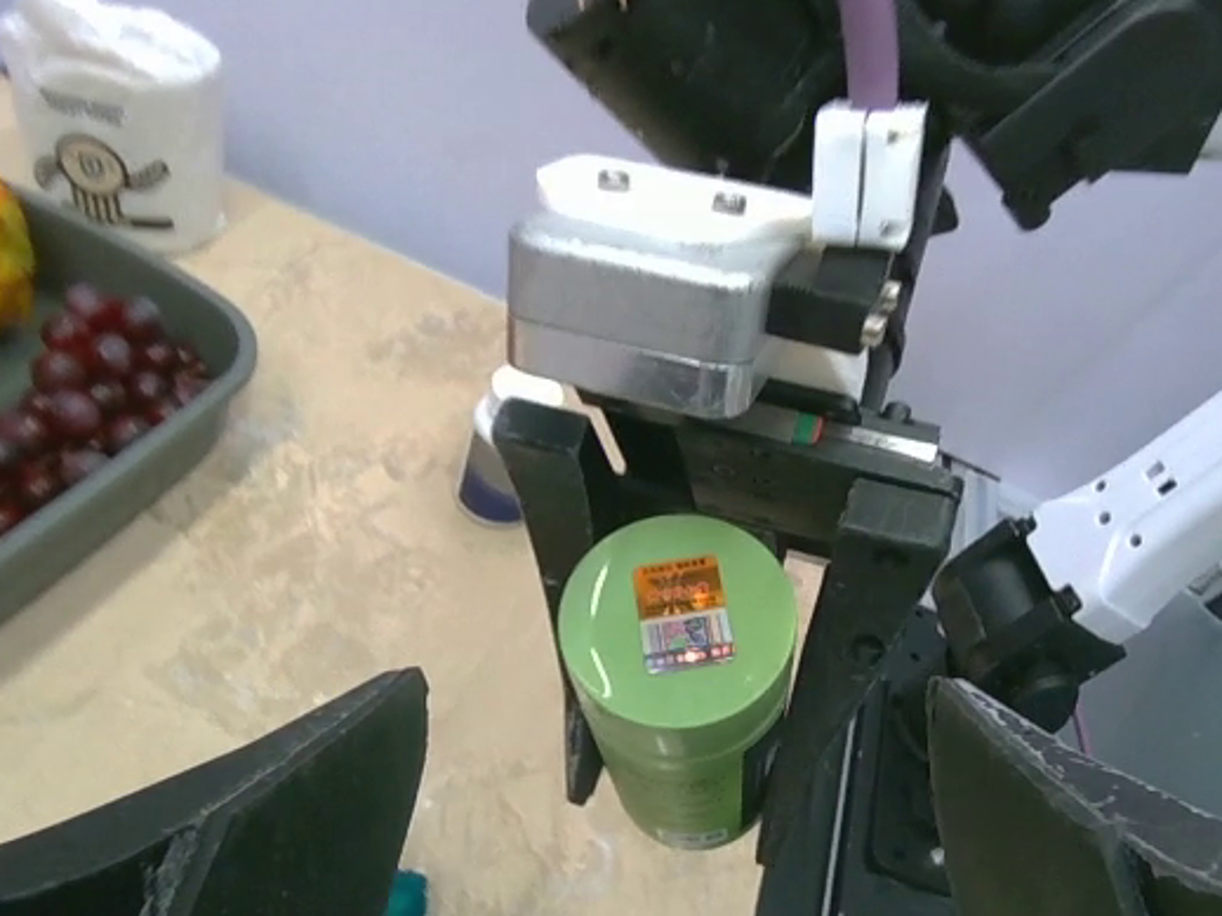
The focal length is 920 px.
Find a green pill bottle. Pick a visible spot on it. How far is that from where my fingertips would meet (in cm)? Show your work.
Where the fingertips would meet: at (673, 698), depth ~ 14.8 cm
Green pill bottle: at (679, 611), depth ~ 19.0 cm
Forward = object depth - fingertip depth = 19.0 - 14.8 = 4.2 cm
Right of the fingertips ~ -0.1 cm
Down from the fingertips ~ -1.1 cm
Straight-line distance = sqrt(forward**2 + right**2 + down**2) = sqrt(4.2**2 + (-0.1)**2 + (-1.1)**2) = 4.3 cm
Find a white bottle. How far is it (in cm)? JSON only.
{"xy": [486, 493], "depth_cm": 52.1}
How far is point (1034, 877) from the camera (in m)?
0.098
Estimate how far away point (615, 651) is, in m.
0.186
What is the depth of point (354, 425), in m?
0.555
